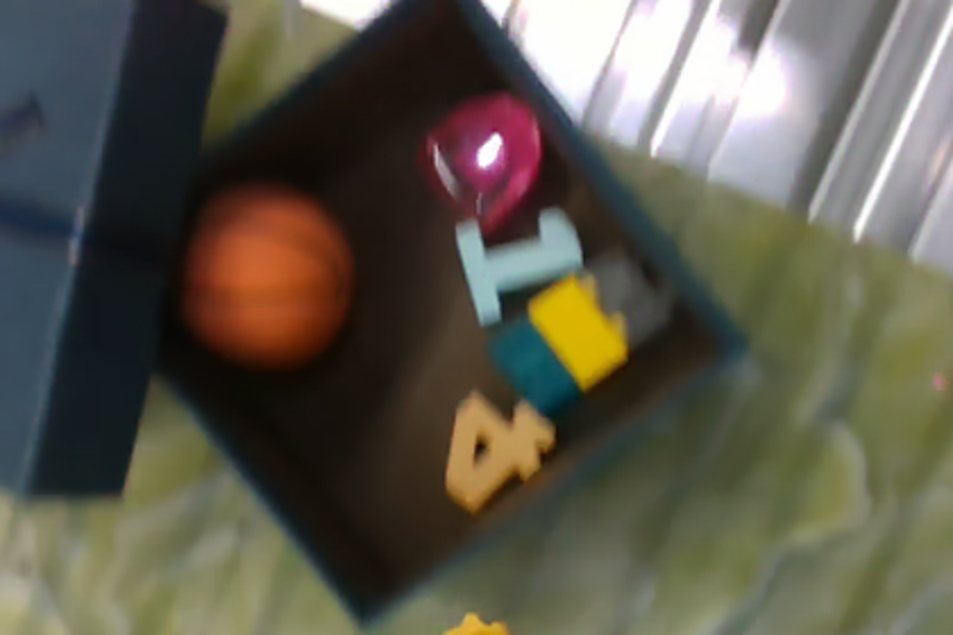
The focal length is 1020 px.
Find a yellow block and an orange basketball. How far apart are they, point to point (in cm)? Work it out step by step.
Yellow block: pixel (584, 336), depth ≈ 34.1 cm
Orange basketball: pixel (271, 264), depth ≈ 31.6 cm
Offset in the image plane ≈ 10.1 cm
Depth offset = 34.1 - 31.6 = 2.5 cm
Straight-line distance = sqrt(offset in the image plane^2 + depth offset^2) = sqrt(10.1^2 + 2.5^2) = 10.4 cm
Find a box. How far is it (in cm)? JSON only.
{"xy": [39, 196], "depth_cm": 28.2}
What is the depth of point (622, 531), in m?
0.38
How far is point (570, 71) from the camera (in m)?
0.37
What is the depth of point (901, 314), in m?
0.37
